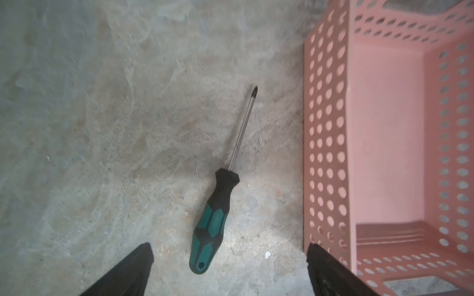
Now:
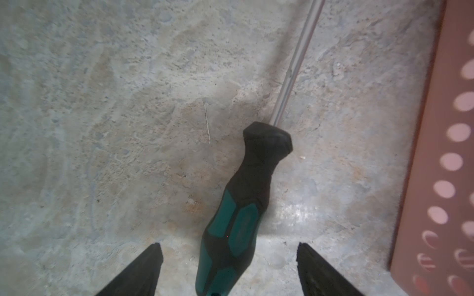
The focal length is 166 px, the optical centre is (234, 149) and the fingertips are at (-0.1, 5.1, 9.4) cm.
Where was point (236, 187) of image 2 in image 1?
[212, 200]
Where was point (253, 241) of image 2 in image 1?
[222, 230]
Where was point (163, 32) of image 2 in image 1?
[174, 124]
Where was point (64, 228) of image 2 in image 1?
[103, 235]
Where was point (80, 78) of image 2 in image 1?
[127, 145]
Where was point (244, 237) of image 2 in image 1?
[216, 227]
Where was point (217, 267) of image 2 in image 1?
[202, 244]
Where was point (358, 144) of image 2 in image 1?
[276, 177]
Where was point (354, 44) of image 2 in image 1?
[267, 130]
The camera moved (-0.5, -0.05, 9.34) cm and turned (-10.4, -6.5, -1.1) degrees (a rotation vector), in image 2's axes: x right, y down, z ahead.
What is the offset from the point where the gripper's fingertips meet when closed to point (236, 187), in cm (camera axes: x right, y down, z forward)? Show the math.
Match in image 1: (212, 200)
Lens distortion: small, but non-square pixels can throw off triangulation
Depth ≈ 8.9 cm
Right of the camera = (x − centre x) × depth / focal length = (236 − 234) × 8.9 / 166 = 0.1 cm
Down from the camera = (y − centre y) × depth / focal length = (187 − 149) × 8.9 / 166 = 2.0 cm
From the fingertips = (right, down, depth) − fingertips = (0.1, 2.0, 8.9) − (-0.1, 5.1, 9.4) = (0.2, -3.1, -0.5) cm
Is that point where the fingertips would close? no
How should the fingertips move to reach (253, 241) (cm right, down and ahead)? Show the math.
Match in image 1: (222, 230)
Lens distortion: small, but non-square pixels can throw off triangulation
Depth ≈ 9.1 cm
Right of the camera ≈ 1.1 cm
Down from the camera ≈ 4.7 cm
From the fingertips = (right, down, depth) − fingertips = (1.1, 4.7, 9.1) − (-0.1, 5.1, 9.4) = (1.2, -0.4, -0.3) cm
Is that point where the fingertips would close? yes
